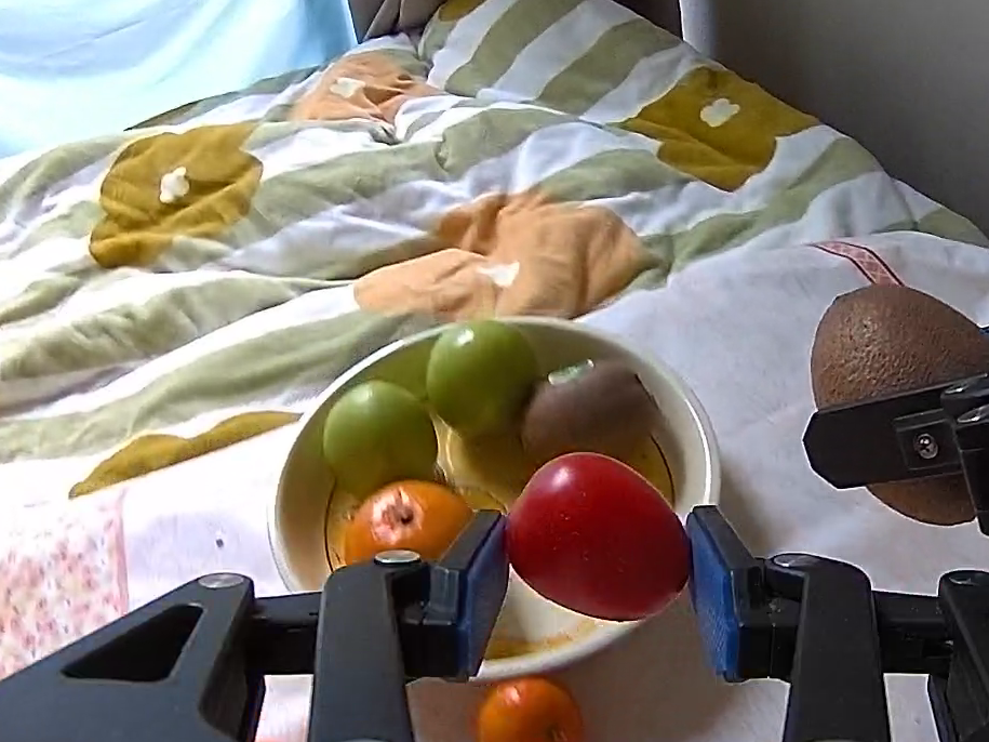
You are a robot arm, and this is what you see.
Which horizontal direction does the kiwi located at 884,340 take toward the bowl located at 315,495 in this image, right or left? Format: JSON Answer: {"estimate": "left"}
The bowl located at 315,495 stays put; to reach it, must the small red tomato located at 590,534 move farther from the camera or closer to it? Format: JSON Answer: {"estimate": "farther"}
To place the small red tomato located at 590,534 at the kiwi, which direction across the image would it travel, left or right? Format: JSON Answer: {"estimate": "right"}
